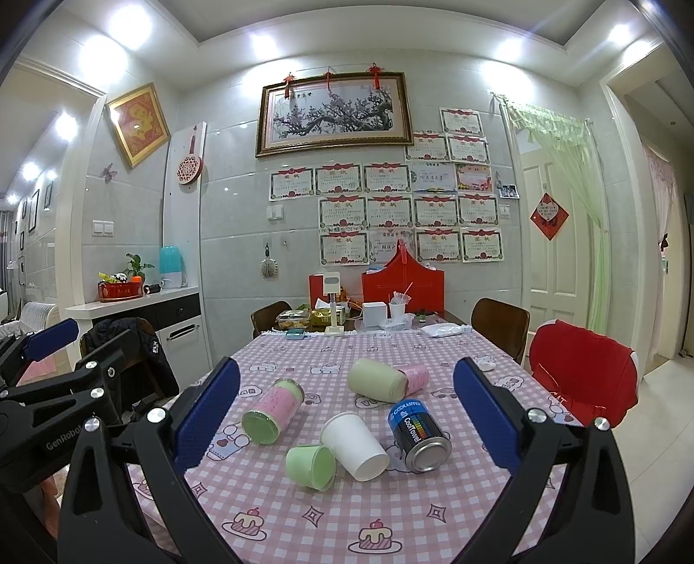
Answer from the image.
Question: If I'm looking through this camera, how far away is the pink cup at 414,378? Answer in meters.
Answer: 0.505m

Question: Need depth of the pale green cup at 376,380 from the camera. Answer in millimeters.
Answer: 488mm

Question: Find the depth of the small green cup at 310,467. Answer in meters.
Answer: 0.262m

